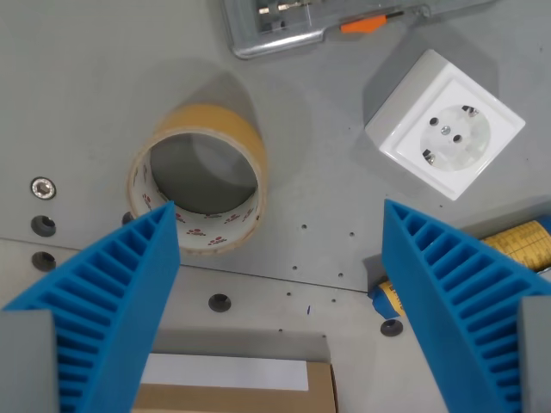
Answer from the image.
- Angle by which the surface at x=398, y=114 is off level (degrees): 88
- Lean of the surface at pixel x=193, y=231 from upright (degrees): 1
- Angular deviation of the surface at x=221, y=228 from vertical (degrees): 0
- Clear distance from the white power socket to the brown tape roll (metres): 0.066
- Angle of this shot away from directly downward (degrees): 26
